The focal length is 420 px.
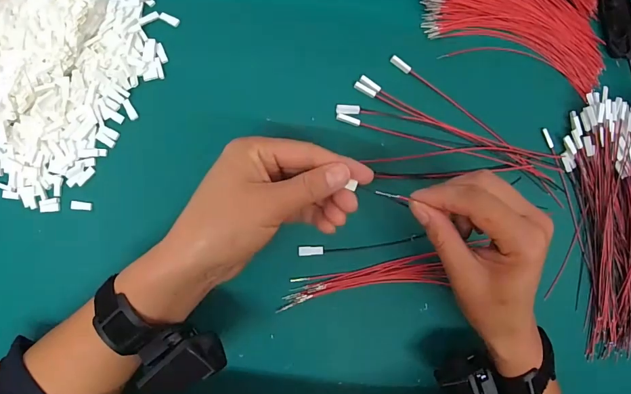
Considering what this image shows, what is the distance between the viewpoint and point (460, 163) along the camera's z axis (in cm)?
35.9

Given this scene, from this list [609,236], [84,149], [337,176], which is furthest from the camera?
[609,236]

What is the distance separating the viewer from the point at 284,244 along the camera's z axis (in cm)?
33.6

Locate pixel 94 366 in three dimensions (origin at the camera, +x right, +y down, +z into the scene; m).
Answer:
(-0.150, 0.120, 0.243)

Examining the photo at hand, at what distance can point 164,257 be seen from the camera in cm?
23.9

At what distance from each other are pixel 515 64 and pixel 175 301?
1.232 feet

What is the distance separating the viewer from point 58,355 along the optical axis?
0.793 ft

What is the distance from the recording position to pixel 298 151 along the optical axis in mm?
264

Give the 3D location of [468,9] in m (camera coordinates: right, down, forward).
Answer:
(0.156, -0.179, 0.360)

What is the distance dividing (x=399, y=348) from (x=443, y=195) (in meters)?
0.160

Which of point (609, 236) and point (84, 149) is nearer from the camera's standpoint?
point (84, 149)

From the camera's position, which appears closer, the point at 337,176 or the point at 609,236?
the point at 337,176

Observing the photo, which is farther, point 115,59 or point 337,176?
point 115,59

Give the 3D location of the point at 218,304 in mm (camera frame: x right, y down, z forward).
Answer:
(-79, 90, 331)

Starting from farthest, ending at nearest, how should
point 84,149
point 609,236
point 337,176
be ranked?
point 609,236, point 84,149, point 337,176

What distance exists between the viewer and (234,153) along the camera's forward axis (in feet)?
0.835

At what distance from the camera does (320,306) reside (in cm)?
33.5

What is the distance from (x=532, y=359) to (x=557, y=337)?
0.142 meters

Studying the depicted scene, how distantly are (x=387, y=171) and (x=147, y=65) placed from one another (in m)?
0.225

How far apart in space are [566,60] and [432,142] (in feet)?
0.664

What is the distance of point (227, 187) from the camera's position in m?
0.241

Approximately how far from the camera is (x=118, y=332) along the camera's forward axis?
0.238 m

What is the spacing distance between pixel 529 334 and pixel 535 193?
6.23 inches
